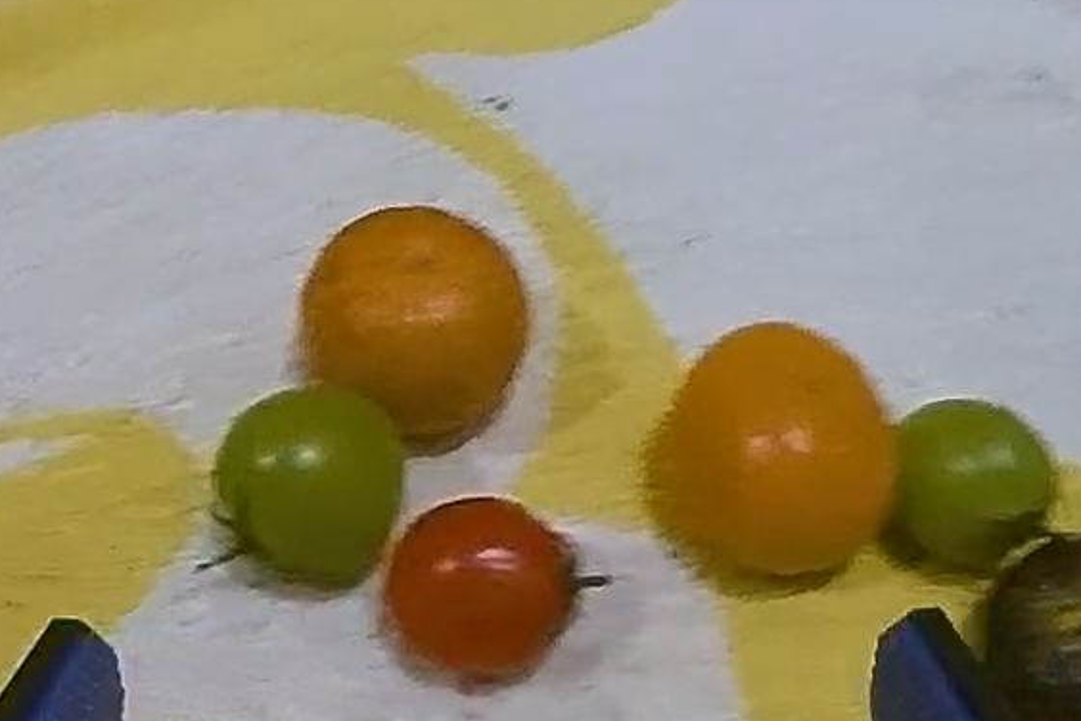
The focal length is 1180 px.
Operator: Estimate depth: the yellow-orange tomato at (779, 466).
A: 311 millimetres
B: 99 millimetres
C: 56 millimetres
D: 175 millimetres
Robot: D: 175 millimetres
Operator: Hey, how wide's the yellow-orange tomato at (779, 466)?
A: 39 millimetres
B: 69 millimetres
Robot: A: 39 millimetres
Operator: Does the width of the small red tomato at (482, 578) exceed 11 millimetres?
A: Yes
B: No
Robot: A: Yes
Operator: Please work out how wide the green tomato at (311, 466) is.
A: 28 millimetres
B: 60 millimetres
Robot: A: 28 millimetres
